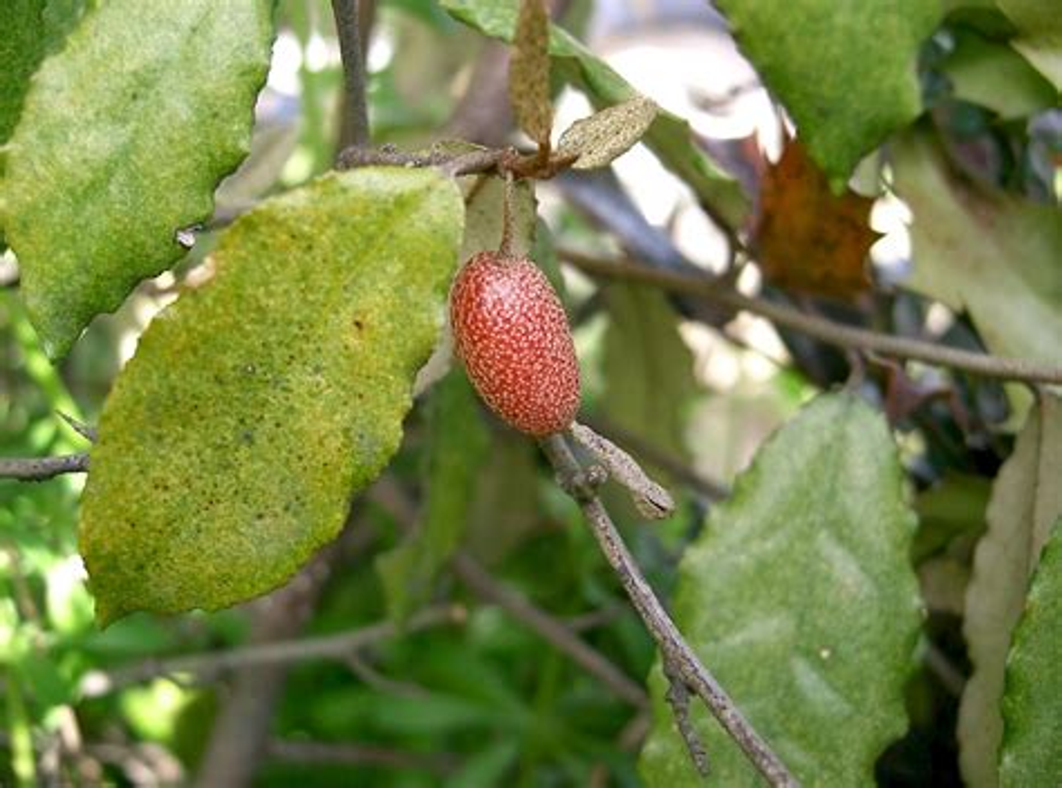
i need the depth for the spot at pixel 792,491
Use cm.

approx. 28.0cm

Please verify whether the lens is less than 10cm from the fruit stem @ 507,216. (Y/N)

N

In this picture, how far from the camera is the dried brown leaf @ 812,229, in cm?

approx. 30.6cm

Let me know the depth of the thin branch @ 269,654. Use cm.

approx. 36.8cm

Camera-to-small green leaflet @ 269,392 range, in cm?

approx. 21.4cm

